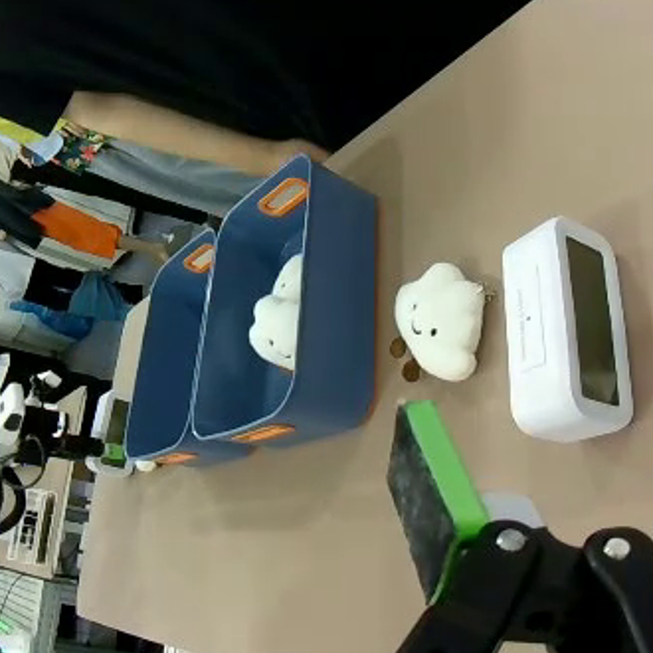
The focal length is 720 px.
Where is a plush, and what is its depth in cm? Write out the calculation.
Location: (438, 309)
Opposite edges: (430, 373), (445, 264)
Size in pixels = √((445 - 430)² + (373 - 264)²) = 110 px
Physical size ≈ 9.1 cm
Depth = focal length × physical size / size in pixels = 720 × 9.1 / 110 = 59.6 cm
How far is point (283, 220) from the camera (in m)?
0.83
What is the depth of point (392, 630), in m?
0.51
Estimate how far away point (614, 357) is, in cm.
41.2
